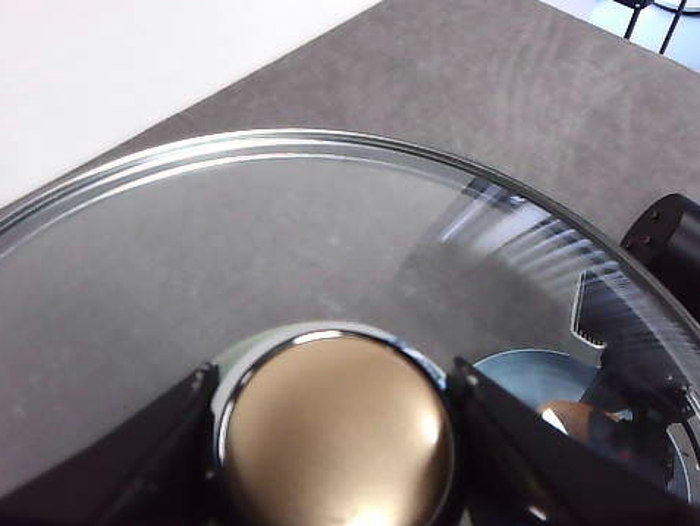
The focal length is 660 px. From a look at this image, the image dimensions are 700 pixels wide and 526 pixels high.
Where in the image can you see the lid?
(294, 278)

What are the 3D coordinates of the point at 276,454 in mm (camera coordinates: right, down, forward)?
(-11, 29, 101)

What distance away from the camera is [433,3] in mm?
1026

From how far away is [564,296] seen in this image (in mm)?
203

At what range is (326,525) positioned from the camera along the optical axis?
0.319 ft

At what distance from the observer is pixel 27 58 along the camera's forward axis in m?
0.650

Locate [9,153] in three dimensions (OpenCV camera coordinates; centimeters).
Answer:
(-35.9, -11.6, 69.6)

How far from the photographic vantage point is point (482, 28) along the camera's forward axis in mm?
980

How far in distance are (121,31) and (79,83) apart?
0.071 metres

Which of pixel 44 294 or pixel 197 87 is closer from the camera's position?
pixel 44 294

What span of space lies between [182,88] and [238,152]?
0.676m

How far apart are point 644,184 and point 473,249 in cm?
64.5

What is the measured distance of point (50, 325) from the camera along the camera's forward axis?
0.600 ft

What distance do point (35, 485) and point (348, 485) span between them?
0.043m

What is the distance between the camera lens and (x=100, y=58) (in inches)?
28.04

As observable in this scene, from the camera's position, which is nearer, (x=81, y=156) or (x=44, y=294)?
(x=44, y=294)

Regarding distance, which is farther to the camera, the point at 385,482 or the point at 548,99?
the point at 548,99

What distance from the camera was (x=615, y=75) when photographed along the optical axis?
0.906 m
